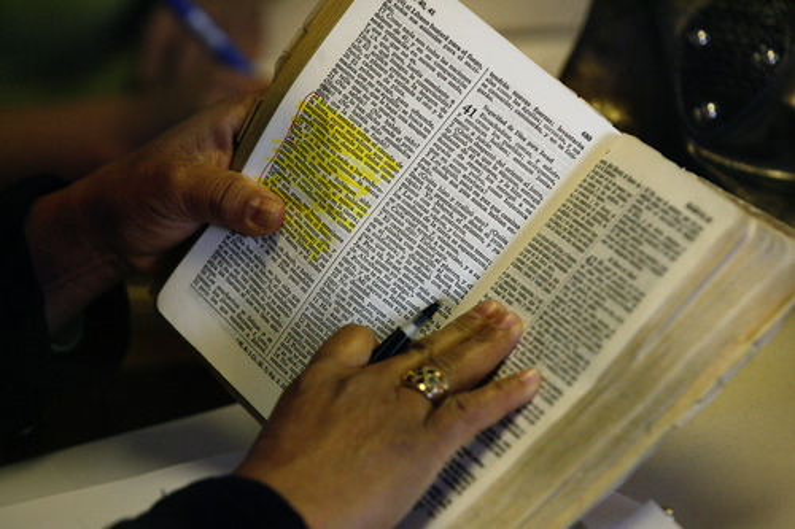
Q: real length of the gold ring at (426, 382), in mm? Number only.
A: 20
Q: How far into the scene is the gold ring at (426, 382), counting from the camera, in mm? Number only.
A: 467
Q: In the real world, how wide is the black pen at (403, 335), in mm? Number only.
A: 9
